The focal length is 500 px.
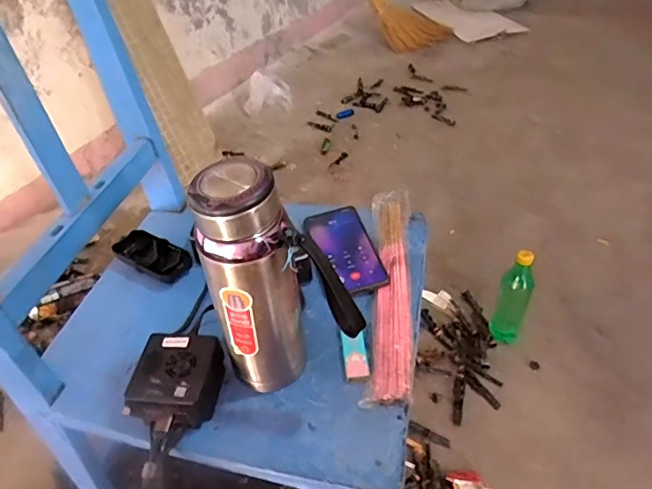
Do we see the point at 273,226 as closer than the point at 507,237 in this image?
Yes

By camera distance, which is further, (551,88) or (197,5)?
(197,5)

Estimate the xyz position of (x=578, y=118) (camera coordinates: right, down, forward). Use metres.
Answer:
(0.666, -0.332, 1.323)

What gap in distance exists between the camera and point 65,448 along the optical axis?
57.7 centimetres

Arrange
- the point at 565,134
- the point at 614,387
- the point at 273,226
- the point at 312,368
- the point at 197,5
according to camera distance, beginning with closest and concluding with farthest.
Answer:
the point at 273,226 → the point at 312,368 → the point at 614,387 → the point at 565,134 → the point at 197,5

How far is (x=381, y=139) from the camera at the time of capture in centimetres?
150.7

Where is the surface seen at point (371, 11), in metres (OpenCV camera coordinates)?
(0.169, -0.868, 1.860)

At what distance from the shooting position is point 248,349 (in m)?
0.463

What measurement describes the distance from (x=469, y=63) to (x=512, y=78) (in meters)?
0.261

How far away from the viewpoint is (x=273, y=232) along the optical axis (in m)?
0.405

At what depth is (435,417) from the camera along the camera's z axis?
91.1 centimetres

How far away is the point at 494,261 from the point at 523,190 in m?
0.216

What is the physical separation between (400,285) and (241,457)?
0.260 meters

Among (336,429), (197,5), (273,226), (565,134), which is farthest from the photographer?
(197,5)

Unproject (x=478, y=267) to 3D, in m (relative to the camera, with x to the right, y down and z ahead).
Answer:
(0.358, 0.053, 1.176)

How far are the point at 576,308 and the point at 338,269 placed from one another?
66.2 centimetres

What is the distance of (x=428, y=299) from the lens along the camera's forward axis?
1.110 m

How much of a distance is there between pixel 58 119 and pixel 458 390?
3.840 feet

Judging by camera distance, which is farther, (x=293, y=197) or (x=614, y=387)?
(x=293, y=197)

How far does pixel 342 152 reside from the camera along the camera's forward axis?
1476 millimetres

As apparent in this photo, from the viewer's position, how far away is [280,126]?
5.204 ft

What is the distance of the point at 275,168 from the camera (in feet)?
4.822

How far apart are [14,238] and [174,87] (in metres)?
0.543
